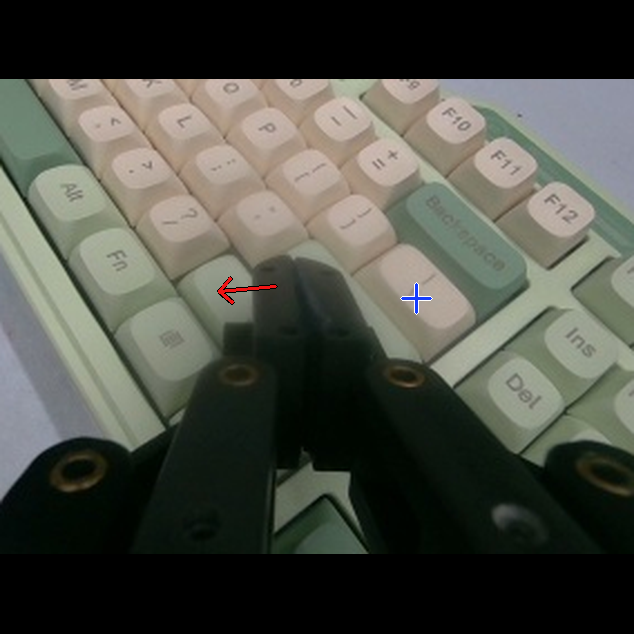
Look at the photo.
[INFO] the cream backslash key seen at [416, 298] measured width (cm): 1.7
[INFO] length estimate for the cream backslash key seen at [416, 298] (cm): 2.5
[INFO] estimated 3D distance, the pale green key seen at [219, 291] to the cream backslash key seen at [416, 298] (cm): 4.6
